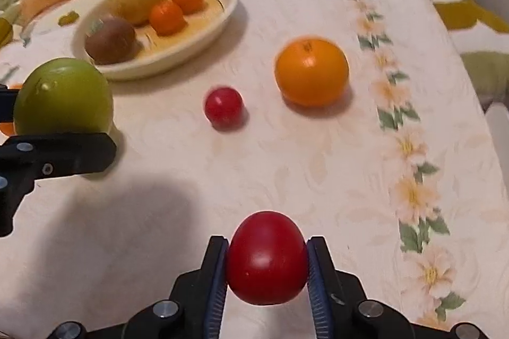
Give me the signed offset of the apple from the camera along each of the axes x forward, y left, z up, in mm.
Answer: [122, 89, 30]
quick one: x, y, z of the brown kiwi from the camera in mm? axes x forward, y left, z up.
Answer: [279, 152, 124]
